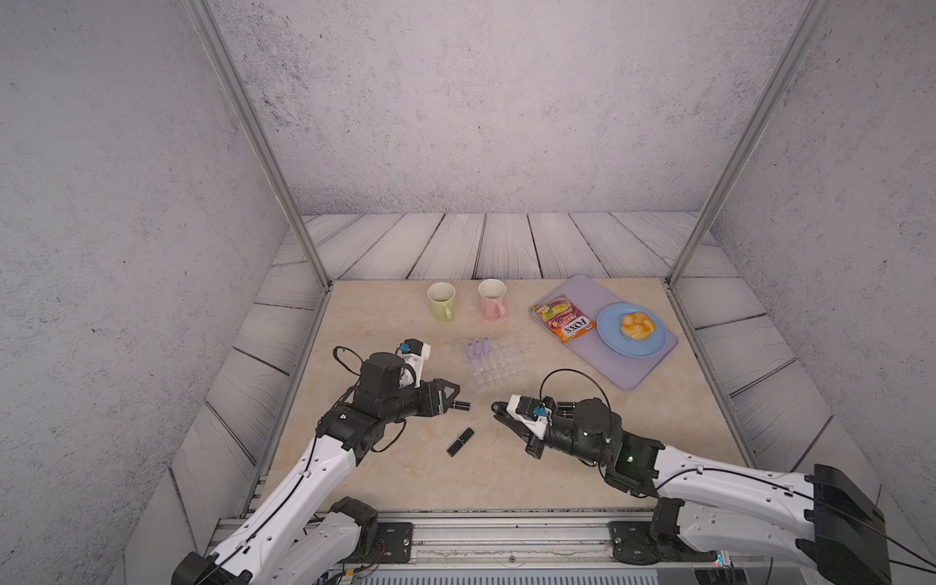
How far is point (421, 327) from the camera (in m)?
1.11
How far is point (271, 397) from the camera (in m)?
0.97
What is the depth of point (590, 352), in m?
1.04
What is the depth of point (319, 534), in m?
0.58
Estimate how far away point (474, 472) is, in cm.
84.2
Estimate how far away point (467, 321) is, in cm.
112.9
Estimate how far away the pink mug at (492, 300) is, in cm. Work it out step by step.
True span ≈ 12.8 cm
Edge pixels: (492, 278), (492, 321)
Span in pixels = 321 − 278 = 43 px
Focal length ≈ 370 px
Depth = focal length × true span / span in pixels = 370 × 12.8 / 43 = 110.1 cm
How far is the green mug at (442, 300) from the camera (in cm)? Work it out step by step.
True span ≈ 12.5 cm
Edge pixels: (442, 280), (442, 321)
Span in pixels = 321 − 280 = 41 px
Depth = focal length × true span / span in pixels = 370 × 12.5 / 41 = 112.8 cm
